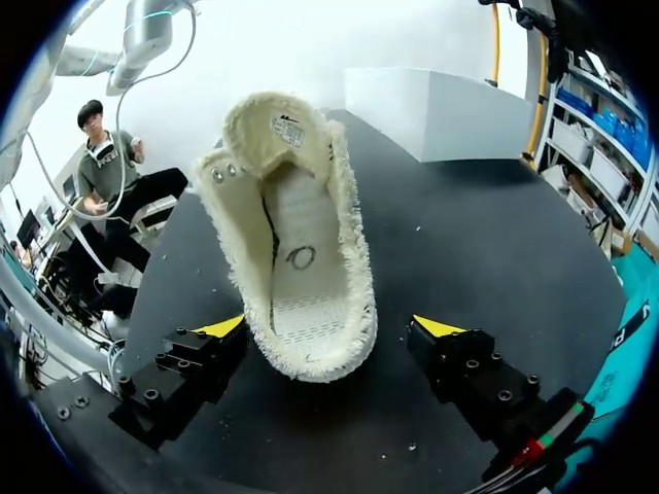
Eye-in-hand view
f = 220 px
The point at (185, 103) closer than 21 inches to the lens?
Nope.

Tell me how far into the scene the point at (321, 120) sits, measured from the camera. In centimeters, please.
Approx. 12 centimeters.

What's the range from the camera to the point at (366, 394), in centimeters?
Approx. 11 centimeters.

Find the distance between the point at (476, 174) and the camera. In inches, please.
Approx. 10 inches.

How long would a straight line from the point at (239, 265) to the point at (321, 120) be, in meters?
Approx. 0.10 meters.

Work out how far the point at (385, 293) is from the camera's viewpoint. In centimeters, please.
Approx. 15 centimeters.

